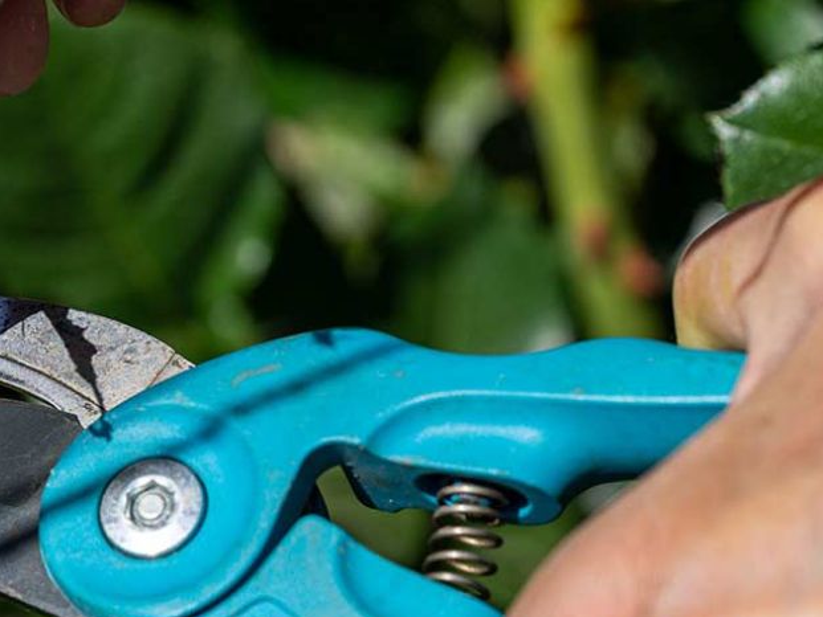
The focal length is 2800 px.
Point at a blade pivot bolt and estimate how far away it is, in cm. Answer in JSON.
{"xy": [153, 507], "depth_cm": 36.8}
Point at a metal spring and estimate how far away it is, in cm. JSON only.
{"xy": [464, 536], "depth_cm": 36.3}
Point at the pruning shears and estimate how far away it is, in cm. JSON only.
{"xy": [225, 511], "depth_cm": 36.6}
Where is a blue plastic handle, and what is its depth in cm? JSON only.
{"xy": [322, 572], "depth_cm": 36.2}
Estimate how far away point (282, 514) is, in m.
0.36
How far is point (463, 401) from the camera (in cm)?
36.2
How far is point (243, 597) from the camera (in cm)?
36.3
